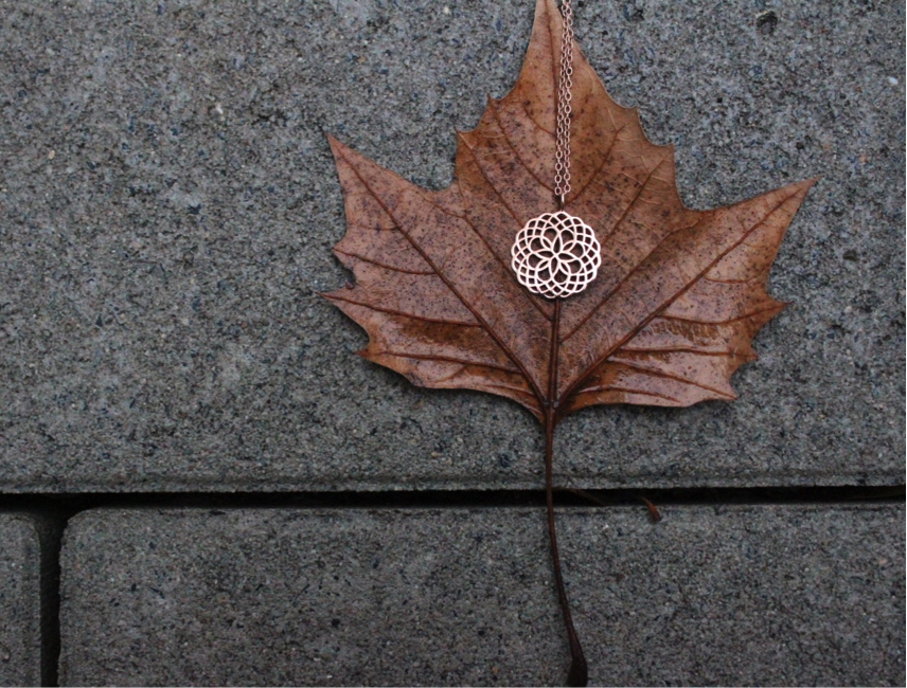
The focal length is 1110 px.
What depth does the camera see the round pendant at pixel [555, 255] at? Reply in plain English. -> Depth: 11.0 inches.
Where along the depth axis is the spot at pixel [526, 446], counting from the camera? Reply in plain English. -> I'd estimate 11.4 inches.
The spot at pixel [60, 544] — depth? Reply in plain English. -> It's roughly 11.7 inches from the lens.
